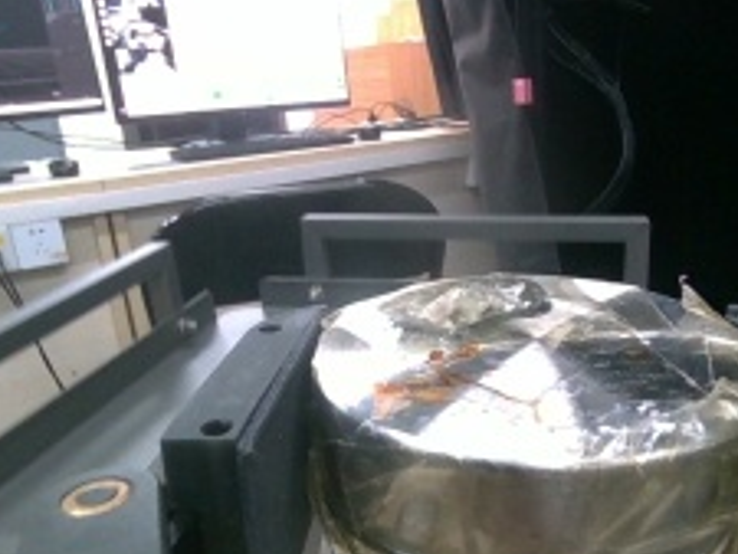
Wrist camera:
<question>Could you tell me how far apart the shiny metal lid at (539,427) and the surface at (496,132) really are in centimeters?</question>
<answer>160.6</answer>
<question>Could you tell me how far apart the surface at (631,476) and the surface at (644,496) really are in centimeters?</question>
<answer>0.3</answer>
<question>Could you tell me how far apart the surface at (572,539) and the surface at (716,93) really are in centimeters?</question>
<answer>154.5</answer>
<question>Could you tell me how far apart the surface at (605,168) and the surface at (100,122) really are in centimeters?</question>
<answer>128.5</answer>
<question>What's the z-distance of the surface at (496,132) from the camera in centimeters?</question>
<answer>161.4</answer>
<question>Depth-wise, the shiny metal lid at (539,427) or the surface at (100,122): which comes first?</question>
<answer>shiny metal lid at (539,427)</answer>
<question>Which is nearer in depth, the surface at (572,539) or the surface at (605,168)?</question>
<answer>surface at (572,539)</answer>
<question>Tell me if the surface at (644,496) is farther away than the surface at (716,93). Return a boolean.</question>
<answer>False</answer>
